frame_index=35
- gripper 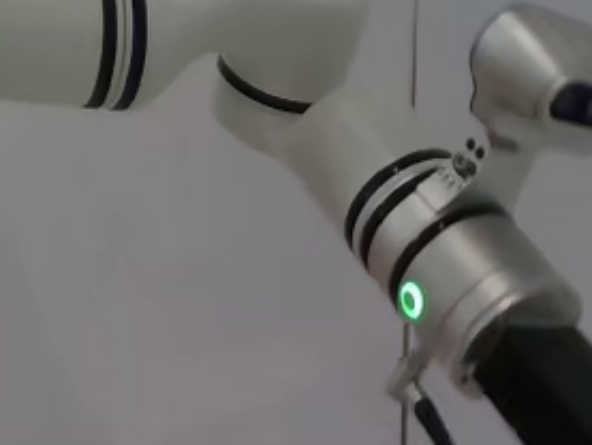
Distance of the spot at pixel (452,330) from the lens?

roughly 48.4 cm

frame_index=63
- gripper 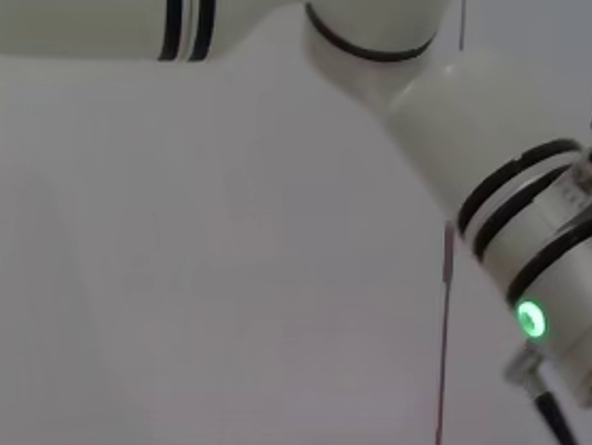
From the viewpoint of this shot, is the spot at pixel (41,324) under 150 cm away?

yes

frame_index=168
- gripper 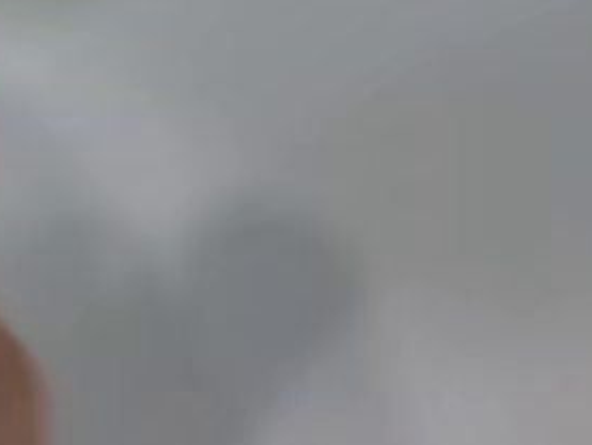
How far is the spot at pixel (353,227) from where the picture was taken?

roughly 39.8 cm

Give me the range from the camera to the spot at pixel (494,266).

roughly 37.3 cm

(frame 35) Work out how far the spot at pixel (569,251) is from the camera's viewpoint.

roughly 76.0 cm

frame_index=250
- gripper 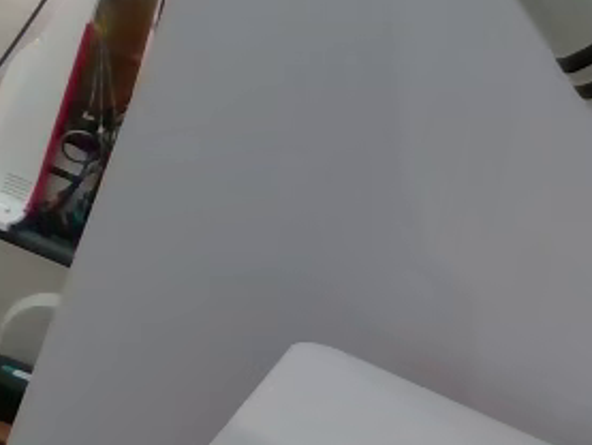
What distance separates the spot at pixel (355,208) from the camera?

roughly 75.5 cm

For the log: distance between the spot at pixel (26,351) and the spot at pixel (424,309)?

roughly 90.9 cm

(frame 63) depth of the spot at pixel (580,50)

roughly 73.6 cm

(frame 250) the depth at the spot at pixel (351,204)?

roughly 75.5 cm

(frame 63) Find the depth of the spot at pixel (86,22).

roughly 43.0 cm

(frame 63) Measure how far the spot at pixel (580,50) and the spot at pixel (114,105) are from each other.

roughly 26.7 cm

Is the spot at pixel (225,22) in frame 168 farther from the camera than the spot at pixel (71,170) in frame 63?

no

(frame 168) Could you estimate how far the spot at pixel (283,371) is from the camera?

roughly 37.2 cm

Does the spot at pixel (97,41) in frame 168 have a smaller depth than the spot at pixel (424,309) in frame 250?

yes

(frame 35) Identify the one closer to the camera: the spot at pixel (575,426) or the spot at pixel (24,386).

the spot at pixel (575,426)

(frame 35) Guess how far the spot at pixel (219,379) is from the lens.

roughly 76.4 cm

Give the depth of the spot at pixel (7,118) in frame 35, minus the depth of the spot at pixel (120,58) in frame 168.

26.5 cm

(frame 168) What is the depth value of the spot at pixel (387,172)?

roughly 40.9 cm

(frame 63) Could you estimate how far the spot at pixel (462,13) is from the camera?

roughly 73.2 cm

